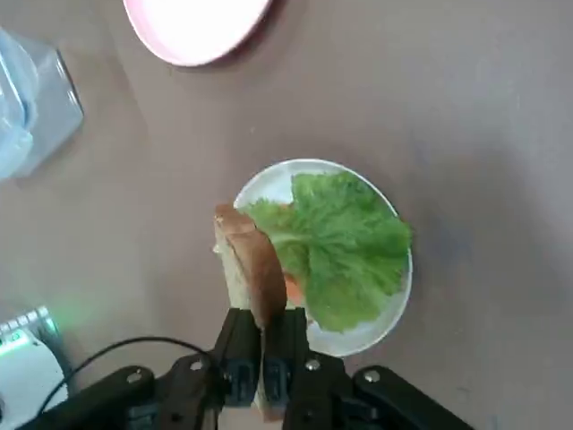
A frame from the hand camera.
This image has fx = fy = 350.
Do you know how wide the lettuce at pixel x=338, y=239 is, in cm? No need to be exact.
10 cm.
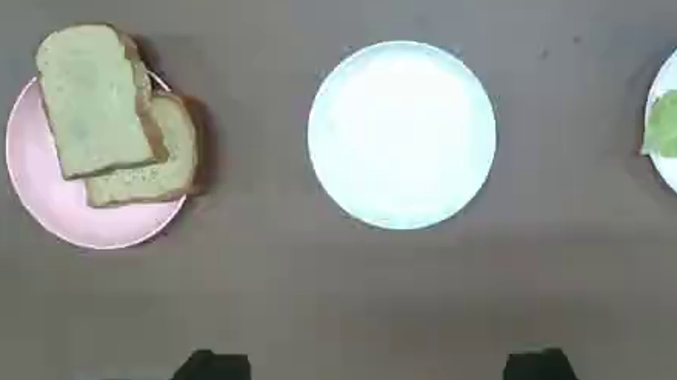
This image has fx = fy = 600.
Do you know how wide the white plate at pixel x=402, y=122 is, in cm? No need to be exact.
18 cm.
